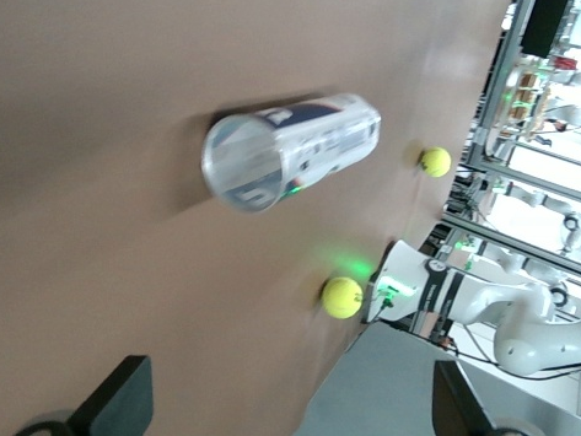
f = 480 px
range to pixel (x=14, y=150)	244 mm
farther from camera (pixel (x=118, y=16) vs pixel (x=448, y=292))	pixel (x=448, y=292)
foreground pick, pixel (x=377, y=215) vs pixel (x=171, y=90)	pixel (x=171, y=90)
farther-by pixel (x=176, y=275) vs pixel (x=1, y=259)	143 mm
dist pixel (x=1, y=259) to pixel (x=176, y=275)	157 mm
